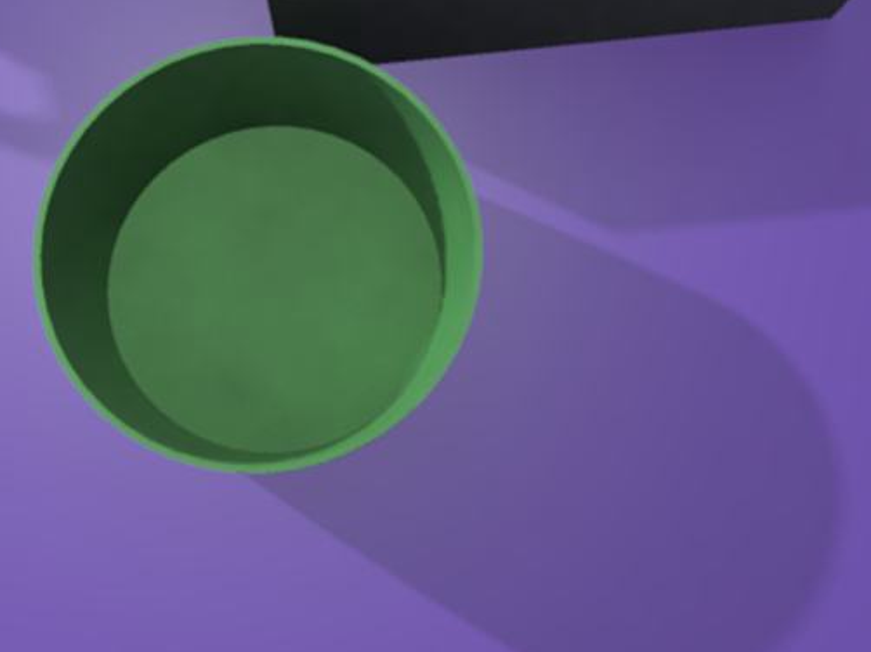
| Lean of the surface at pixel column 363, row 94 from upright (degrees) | 5 |
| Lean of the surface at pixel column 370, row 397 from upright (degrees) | 90 |
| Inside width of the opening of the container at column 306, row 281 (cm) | 10.8 |
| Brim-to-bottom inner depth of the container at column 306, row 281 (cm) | 4.5 |
